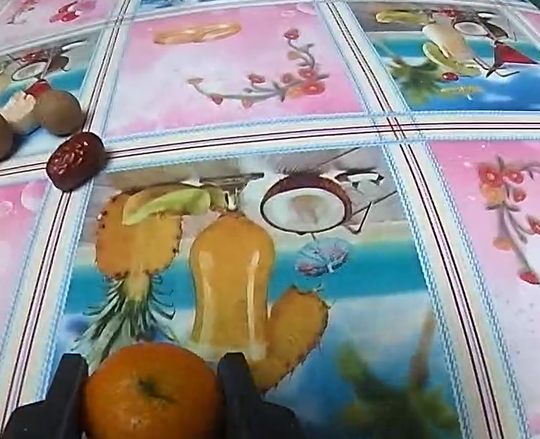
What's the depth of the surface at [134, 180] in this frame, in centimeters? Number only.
18.6
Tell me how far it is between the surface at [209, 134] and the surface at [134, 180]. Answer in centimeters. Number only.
4.1
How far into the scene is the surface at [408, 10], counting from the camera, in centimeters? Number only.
28.7
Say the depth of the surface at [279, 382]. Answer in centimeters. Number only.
12.7
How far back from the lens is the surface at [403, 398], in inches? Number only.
4.8
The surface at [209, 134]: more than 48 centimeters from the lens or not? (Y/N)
N
